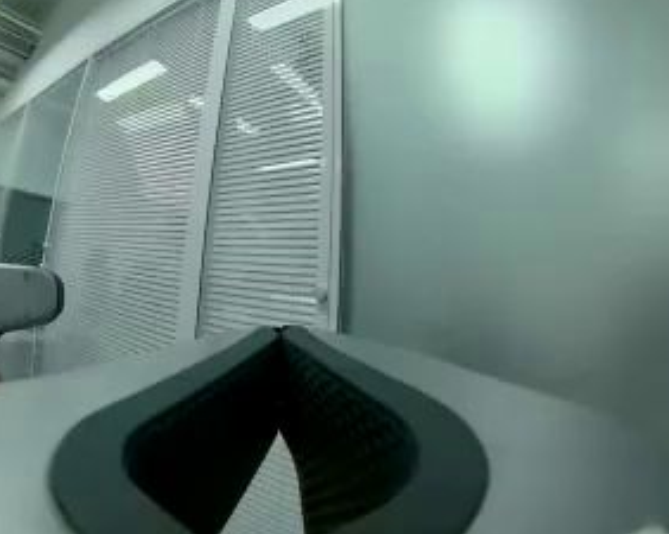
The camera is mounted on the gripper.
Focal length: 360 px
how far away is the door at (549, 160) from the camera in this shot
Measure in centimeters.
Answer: Approx. 55.0 cm.
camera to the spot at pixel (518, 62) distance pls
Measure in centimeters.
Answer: Approx. 55.7 cm.
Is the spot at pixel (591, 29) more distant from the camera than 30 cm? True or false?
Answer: True.
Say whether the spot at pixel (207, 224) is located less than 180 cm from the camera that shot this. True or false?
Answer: True.
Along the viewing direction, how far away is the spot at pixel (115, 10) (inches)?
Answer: Approx. 52.3 in.
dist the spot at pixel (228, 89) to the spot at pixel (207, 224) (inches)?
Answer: Approx. 15.8 in.
